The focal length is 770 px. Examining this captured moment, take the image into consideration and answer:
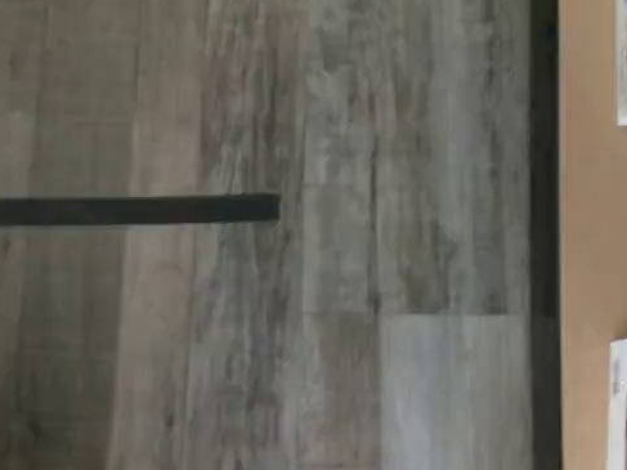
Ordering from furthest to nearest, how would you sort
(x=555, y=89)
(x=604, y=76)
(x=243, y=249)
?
(x=243, y=249) → (x=555, y=89) → (x=604, y=76)

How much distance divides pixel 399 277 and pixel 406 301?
0.02m

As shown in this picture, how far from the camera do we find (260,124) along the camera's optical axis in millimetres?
536

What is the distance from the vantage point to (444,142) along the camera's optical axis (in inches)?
20.76

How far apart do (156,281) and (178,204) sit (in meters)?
0.05

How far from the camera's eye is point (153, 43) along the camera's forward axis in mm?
553

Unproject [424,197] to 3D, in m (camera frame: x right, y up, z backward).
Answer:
(0.074, 0.025, -0.520)

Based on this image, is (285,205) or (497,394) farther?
(285,205)

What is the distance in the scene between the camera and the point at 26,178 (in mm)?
536

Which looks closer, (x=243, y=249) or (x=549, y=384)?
(x=549, y=384)

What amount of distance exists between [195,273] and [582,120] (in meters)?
0.26

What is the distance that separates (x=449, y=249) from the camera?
20.14 inches

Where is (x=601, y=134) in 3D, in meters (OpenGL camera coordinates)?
(0.167, 0.058, -0.448)

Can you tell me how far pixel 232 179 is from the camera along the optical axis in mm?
528

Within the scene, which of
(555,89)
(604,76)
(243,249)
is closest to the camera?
(604,76)

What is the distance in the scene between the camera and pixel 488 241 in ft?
1.68

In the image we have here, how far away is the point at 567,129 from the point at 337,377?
8.16 inches

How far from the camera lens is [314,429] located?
489 mm

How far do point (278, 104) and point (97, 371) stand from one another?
214 mm

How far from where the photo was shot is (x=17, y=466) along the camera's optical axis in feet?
1.62

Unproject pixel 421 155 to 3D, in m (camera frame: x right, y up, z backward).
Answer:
(0.073, 0.054, -0.526)

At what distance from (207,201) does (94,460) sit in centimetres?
18.1

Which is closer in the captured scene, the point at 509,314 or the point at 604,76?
the point at 604,76
